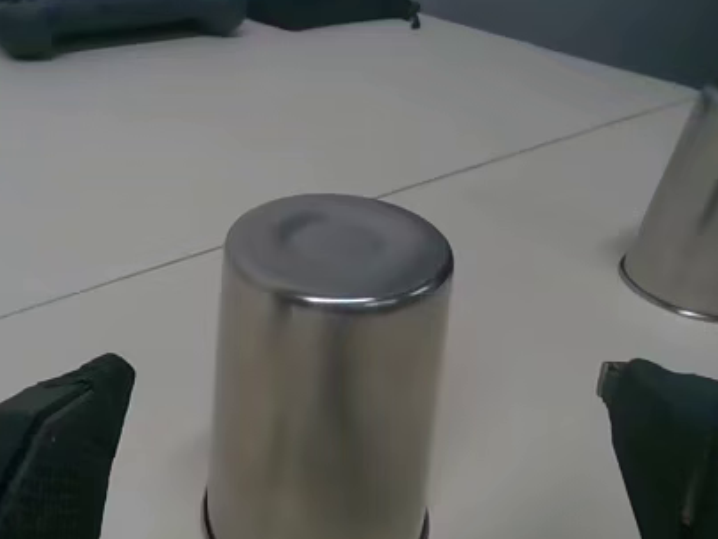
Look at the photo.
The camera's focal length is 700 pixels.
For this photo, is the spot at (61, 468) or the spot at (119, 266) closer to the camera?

The spot at (61, 468).

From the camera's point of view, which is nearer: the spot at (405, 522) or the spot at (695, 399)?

The spot at (695, 399).

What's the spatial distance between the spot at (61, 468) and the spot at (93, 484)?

Roughly 1.1 centimeters.

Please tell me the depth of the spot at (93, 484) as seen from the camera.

Roughly 8.1 centimeters.

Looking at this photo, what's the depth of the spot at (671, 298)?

Roughly 30.5 centimeters.

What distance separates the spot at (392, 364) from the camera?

Roughly 14.0 centimeters.

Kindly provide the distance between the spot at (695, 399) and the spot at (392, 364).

Roughly 6.8 centimeters.

